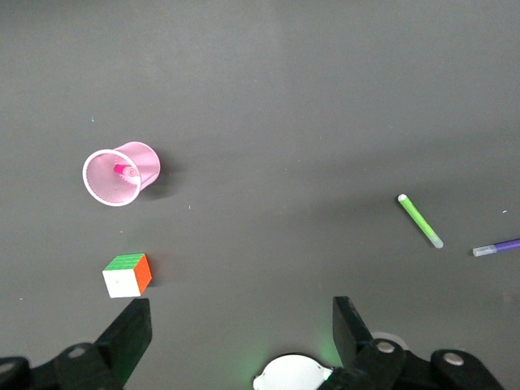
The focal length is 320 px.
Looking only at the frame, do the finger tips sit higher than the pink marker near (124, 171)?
No
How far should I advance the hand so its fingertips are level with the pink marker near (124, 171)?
Approx. 32.8cm
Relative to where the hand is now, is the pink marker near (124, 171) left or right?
Left
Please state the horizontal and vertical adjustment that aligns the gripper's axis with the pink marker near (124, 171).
20.3cm left, 7.6cm up
